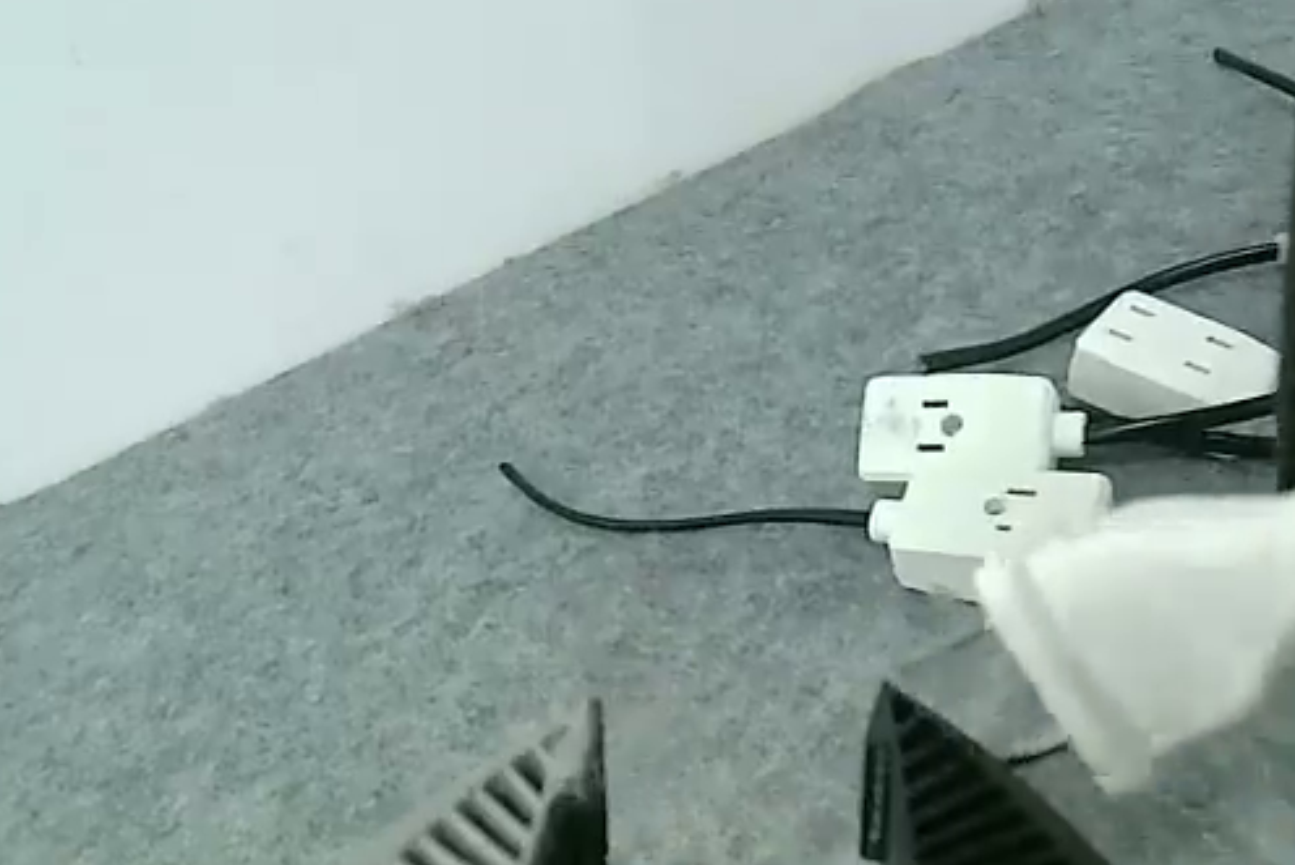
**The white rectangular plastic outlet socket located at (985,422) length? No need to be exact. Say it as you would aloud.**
Five centimetres.

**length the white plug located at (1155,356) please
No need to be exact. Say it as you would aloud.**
Four centimetres.

